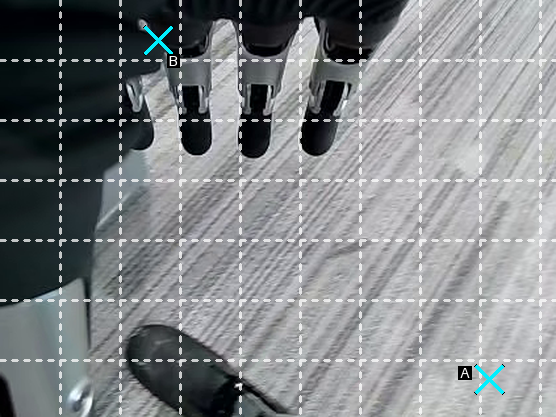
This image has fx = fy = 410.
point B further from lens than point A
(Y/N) N
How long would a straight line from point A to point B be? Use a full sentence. Measured point to point, point A and point B are 20.6 inches apart.
